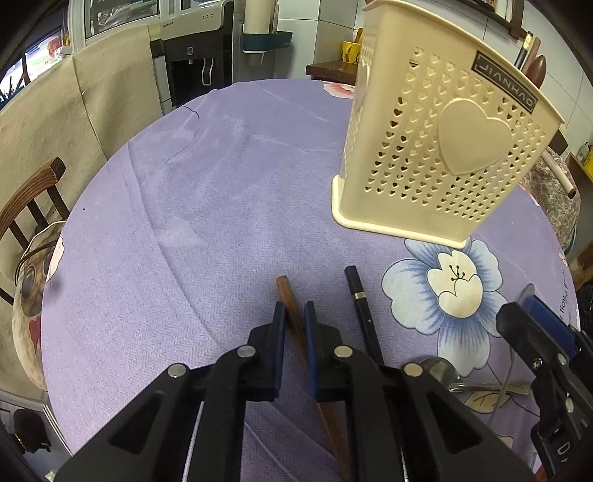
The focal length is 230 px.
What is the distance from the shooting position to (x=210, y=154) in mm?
211

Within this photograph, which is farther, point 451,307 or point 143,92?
point 143,92

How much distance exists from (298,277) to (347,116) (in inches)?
10.78

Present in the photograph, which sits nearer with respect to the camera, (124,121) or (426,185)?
(426,185)

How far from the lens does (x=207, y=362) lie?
4.31 inches

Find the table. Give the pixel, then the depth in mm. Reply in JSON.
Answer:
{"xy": [185, 185], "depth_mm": 184}

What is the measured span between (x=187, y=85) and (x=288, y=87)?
23.08 inches

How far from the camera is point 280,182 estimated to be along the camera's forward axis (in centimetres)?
19.2

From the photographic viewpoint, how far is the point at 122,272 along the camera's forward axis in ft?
0.436

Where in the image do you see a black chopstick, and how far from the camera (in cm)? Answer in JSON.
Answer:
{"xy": [361, 300], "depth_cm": 13.3}

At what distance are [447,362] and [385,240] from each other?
0.103 metres

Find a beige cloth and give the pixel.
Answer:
(111, 81)

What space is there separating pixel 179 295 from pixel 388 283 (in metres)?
0.140

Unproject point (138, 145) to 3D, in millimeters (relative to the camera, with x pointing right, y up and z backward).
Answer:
(-210, 139, -225)

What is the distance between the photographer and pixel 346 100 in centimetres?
34.0

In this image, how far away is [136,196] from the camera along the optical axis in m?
0.175

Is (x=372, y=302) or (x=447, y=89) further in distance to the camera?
(x=372, y=302)

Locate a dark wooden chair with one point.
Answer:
(30, 201)

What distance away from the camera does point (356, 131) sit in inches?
4.65

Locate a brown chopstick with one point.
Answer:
(289, 300)

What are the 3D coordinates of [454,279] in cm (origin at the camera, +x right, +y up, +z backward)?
(13.0, -2.4, -15.2)

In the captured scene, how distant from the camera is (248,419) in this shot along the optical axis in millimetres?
94
